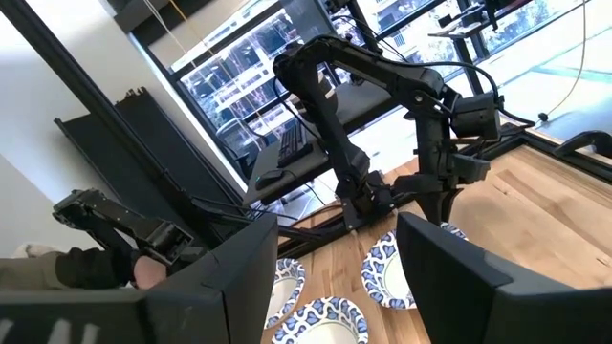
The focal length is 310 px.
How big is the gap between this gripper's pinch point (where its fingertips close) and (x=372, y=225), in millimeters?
620

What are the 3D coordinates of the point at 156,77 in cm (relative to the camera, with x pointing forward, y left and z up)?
(317.0, 159.9, 96.4)

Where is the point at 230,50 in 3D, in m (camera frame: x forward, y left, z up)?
(3.247, 0.850, 1.275)

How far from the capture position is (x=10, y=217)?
7.956 feet

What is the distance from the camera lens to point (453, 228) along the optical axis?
0.56 m

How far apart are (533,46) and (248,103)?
296.4 centimetres

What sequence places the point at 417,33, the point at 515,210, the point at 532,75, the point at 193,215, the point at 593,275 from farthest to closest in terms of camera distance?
the point at 417,33 > the point at 532,75 > the point at 193,215 > the point at 515,210 > the point at 593,275

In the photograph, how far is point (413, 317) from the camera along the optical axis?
18.34 inches

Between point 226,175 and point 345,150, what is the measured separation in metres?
2.95

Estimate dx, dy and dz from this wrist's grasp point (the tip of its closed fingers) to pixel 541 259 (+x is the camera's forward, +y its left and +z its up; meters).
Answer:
(0.325, -0.314, -0.106)

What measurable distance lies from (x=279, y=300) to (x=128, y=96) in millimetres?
3150

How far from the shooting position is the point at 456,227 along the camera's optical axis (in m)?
0.56

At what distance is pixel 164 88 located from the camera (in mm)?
3205

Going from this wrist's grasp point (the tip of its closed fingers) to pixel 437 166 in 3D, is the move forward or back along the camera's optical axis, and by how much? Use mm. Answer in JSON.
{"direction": "forward", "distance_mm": 408}

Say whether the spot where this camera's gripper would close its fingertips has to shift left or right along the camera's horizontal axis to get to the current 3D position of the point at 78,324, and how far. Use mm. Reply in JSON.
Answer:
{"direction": "left", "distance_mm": 38}

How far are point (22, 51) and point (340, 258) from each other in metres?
3.53

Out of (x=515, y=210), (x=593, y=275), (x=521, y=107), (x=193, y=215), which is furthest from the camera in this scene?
(x=521, y=107)

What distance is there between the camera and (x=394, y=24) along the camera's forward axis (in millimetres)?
3278

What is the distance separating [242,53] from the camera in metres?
3.26

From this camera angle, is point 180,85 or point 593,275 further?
point 180,85

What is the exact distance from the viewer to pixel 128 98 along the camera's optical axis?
3028 mm

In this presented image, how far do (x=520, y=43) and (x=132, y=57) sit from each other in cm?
403.5

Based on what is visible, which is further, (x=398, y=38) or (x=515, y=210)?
(x=398, y=38)

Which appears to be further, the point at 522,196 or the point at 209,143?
the point at 209,143

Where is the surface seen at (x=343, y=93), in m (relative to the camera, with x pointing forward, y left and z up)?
(1.320, -0.135, 0.333)

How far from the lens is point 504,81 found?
2808 millimetres

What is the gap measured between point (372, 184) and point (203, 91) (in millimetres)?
3090
